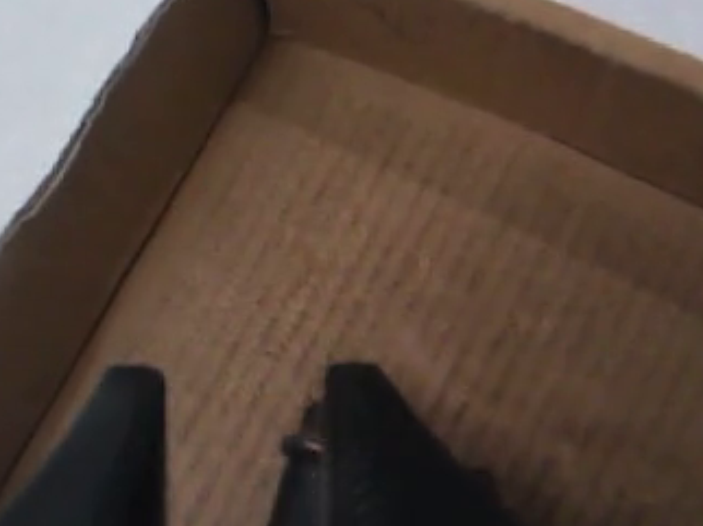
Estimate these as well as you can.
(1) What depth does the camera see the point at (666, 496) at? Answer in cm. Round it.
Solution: Approximately 19 centimetres.
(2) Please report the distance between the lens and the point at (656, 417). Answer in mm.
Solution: The depth is 197 millimetres.
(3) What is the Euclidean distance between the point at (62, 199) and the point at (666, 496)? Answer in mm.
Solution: It's about 115 millimetres.
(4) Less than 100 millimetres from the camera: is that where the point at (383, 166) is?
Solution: No
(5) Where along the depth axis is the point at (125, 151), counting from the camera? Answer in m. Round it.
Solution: The camera is 0.19 metres from the point at (125, 151).
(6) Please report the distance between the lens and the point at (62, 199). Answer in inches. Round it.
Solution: About 7 inches from the camera.
